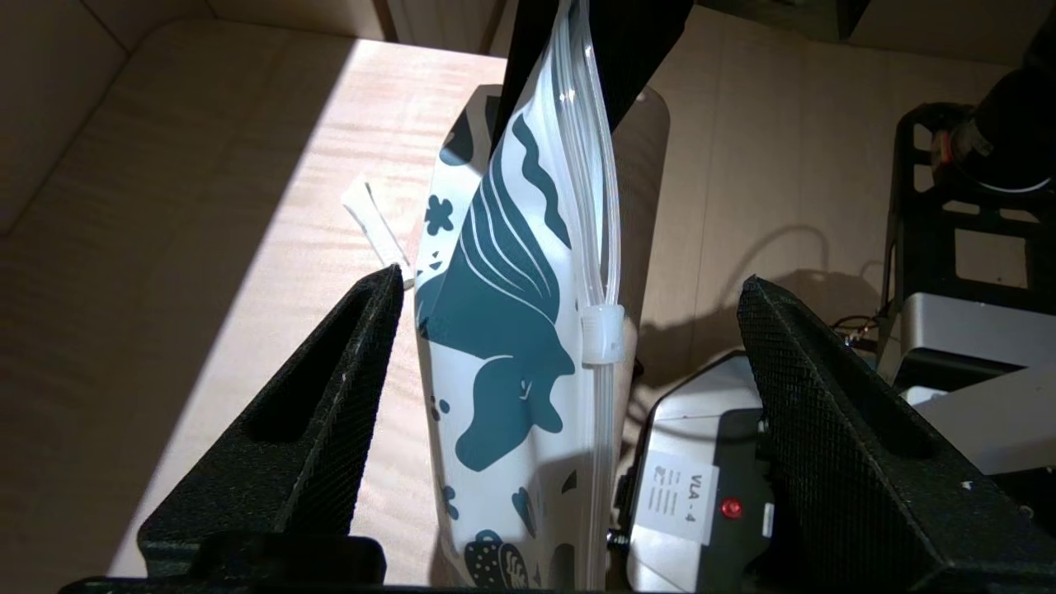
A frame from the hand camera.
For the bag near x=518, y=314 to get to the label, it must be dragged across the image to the right.
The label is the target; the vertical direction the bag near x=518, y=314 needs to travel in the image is down.
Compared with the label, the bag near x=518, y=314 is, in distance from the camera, closer.
